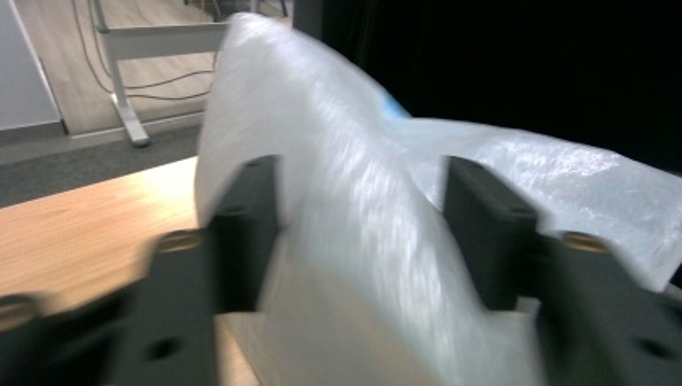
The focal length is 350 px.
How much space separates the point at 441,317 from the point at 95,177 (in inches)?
63.85

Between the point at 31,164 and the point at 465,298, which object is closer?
the point at 465,298

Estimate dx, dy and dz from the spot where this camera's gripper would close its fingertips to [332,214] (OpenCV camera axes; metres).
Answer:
(-0.007, 0.011, 0.001)

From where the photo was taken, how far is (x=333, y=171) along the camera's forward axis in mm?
117

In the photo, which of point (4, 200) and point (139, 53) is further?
point (139, 53)

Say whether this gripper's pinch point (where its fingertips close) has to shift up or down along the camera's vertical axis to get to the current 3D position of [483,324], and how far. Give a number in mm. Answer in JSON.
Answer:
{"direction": "down", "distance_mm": 38}

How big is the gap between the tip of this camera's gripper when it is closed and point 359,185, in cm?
0.5

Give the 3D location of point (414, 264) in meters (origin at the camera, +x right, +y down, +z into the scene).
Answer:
(0.021, 0.020, 0.098)

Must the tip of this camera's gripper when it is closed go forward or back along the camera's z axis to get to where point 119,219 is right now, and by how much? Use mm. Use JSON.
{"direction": "forward", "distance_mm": 328}

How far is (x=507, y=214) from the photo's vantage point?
7.7 cm

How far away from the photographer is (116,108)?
66.82 inches

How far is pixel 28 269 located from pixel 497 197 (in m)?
0.472

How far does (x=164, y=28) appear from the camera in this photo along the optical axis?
1.653 metres

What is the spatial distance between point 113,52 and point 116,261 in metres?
1.572

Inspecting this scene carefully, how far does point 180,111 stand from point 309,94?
190.9cm

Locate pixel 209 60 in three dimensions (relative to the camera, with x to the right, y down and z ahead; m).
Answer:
(-0.889, -0.903, 2.362)

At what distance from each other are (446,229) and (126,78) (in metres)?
2.389

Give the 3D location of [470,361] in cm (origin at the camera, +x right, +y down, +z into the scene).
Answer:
(3.2, 4.2, 8.6)

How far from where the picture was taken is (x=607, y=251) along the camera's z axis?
0.233ft

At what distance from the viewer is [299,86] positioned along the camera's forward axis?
14.6 cm

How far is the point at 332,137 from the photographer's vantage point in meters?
0.126

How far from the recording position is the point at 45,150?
1440 mm

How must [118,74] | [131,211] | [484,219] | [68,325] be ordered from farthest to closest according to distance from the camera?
[118,74] > [131,211] > [484,219] > [68,325]

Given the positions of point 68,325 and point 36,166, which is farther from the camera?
point 36,166

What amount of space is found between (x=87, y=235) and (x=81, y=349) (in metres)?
0.431

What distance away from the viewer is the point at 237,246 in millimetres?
79

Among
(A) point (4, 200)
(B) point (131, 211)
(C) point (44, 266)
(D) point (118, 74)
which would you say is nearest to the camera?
(C) point (44, 266)
